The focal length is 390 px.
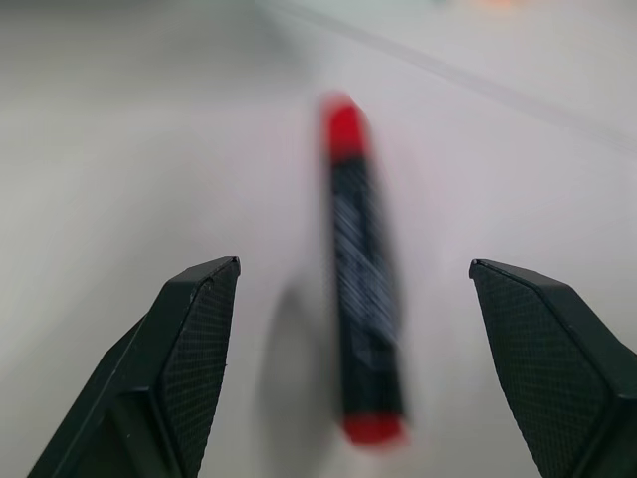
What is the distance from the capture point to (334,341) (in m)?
0.114

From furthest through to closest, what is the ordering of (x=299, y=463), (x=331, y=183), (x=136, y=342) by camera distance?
(x=331, y=183) → (x=299, y=463) → (x=136, y=342)

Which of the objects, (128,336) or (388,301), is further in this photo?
(388,301)

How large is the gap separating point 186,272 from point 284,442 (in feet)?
0.167

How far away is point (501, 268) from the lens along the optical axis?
87mm

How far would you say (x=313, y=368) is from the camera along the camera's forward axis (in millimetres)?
111

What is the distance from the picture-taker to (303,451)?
0.328 feet

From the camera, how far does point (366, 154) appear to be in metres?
0.148

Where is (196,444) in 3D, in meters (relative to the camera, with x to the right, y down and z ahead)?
(-0.021, 0.036, 0.069)

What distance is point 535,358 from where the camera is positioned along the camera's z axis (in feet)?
0.241

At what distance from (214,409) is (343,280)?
5.3 cm

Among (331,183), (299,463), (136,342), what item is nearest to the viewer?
(136,342)

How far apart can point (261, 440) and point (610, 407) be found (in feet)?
0.248

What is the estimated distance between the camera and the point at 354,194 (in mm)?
133

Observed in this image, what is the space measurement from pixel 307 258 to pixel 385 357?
0.041m

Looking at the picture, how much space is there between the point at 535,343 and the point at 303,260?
7.2 centimetres

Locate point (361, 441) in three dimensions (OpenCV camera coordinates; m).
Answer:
(0.012, 0.050, 0.096)

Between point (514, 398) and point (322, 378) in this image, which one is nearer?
point (514, 398)

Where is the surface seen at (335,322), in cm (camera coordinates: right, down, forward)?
(0.6, 2.4, 11.4)

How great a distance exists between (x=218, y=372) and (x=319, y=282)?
0.164ft

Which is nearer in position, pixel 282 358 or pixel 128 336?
pixel 128 336

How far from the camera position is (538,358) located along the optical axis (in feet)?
0.237

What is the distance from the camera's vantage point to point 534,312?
73 mm
